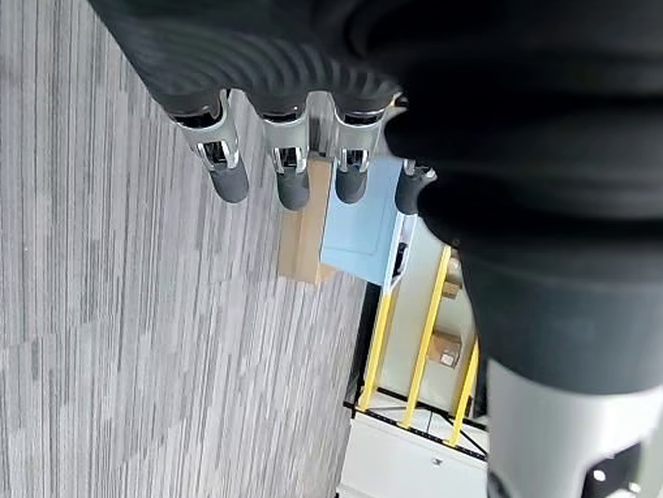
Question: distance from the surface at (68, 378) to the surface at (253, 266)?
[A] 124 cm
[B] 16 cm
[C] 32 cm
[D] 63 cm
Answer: D

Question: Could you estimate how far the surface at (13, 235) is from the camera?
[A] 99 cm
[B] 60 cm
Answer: B

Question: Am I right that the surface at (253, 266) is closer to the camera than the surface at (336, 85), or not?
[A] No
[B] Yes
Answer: A

